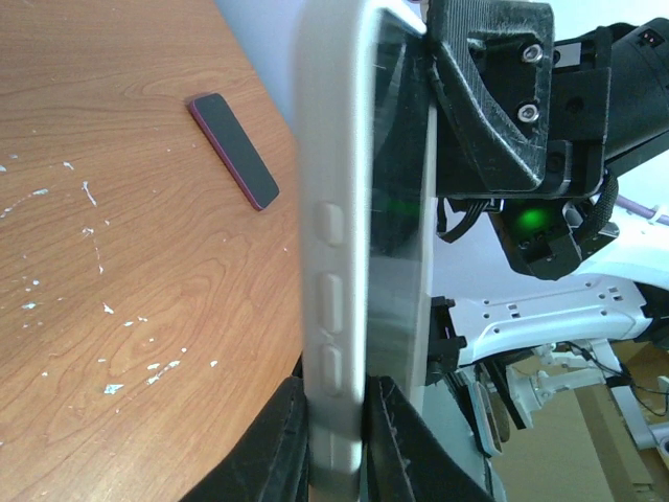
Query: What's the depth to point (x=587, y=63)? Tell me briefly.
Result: Close to 16.0 cm.
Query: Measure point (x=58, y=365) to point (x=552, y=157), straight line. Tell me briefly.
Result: Estimated: 28.1 cm.
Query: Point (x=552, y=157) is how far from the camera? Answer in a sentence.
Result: Point (x=552, y=157) sits about 15.3 cm away.
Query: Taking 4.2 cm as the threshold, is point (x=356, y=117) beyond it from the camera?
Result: Yes
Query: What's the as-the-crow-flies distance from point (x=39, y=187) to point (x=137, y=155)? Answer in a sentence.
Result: That's roughly 10.4 cm.
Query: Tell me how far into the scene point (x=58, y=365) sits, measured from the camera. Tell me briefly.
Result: Roughly 24.1 cm.
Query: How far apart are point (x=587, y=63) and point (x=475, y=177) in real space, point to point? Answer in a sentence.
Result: My estimate is 6.4 cm.
